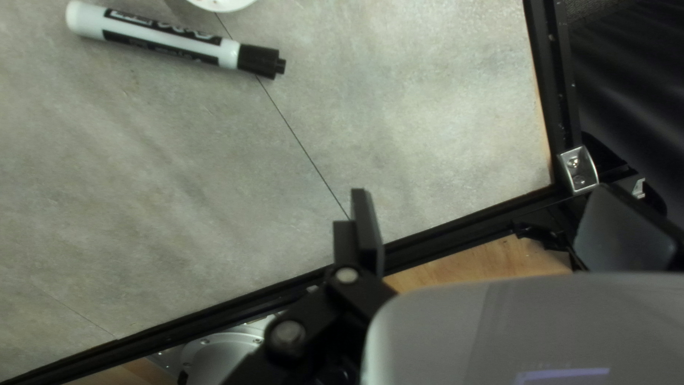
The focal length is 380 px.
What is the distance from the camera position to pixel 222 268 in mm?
337

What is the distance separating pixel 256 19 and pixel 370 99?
84 mm

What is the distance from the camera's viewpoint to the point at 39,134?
250 mm

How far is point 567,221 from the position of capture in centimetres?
27.6

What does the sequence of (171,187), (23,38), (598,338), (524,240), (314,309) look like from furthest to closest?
(524,240)
(171,187)
(23,38)
(314,309)
(598,338)

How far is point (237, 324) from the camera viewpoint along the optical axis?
37.4cm

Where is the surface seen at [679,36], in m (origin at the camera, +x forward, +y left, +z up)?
(0.332, -0.295, 0.138)

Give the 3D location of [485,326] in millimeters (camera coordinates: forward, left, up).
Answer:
(72, -27, -25)

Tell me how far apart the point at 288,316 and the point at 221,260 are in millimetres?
249

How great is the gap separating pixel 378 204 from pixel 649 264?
196 millimetres

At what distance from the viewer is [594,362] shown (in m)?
0.07

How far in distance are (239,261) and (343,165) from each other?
0.13m

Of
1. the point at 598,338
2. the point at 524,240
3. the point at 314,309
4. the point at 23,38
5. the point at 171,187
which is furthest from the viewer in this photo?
the point at 524,240

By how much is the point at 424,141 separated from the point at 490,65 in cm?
6.4

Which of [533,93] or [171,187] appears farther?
[171,187]

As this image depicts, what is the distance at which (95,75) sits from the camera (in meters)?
0.23

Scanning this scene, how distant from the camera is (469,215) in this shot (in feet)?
1.02

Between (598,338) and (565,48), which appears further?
(565,48)

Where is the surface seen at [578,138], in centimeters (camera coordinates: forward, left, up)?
(27.9, -17.3, 4.1)

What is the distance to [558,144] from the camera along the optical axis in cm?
28.1

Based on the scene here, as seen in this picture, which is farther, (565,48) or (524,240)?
(524,240)

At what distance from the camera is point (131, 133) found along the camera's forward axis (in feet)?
0.83

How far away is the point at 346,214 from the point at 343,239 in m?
0.18
